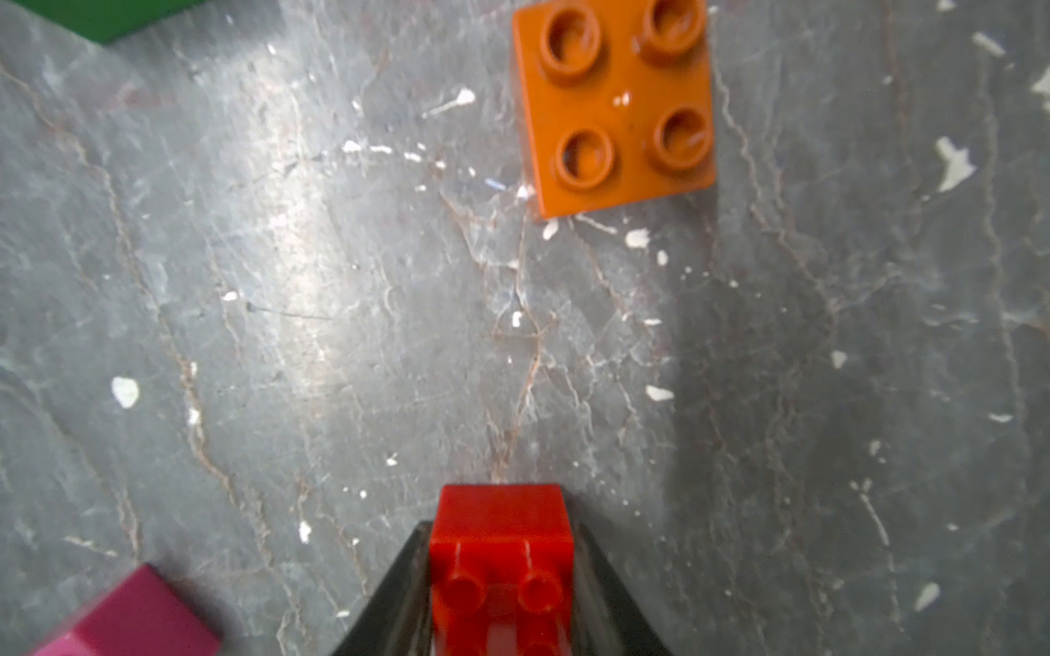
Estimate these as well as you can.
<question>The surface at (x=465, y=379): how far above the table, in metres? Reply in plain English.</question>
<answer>Its height is 0.000 meters.</answer>
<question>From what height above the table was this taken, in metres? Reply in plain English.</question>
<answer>The camera is at 0.088 meters.</answer>
